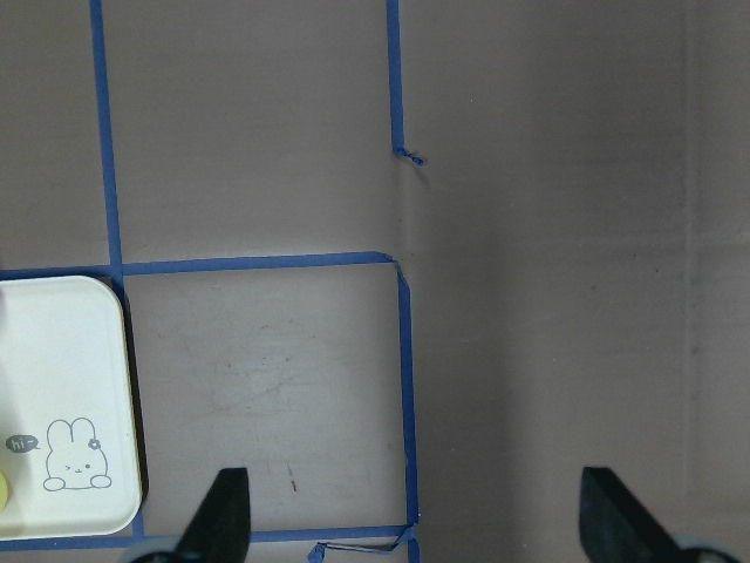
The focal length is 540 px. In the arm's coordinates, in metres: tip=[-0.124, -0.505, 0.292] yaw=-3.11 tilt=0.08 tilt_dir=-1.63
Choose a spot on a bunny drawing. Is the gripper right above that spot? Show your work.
Bunny drawing: at (73, 456)
Going straight down, the gripper lands at: (393, 340)
Gap right in the image ≈ -0.278 m
Gap up in the image ≈ -0.094 m
Image right, in the arm's axes = (cos(yaw), sin(yaw)) = (cos(-3.11), sin(-3.11)) = (-1.000, -0.032)
Image up, in the arm's axes = (-sin(yaw), cos(yaw)) = (0.032, -1.000)
Move = gap right · image right + gap up · image up = -0.278 · (-1.000, -0.032) + (-0.094) · (0.032, -1.000) = (0.275, 0.103) m
Target = tip + move = (-0.124, -0.505) + (0.275, 0.103) = (0.151, -0.402) m
Distance to move = √(0.275² + 0.103²) = 0.294 m
Lined up (within 0.02 m)? 0.294 ≥ 0.02, so no
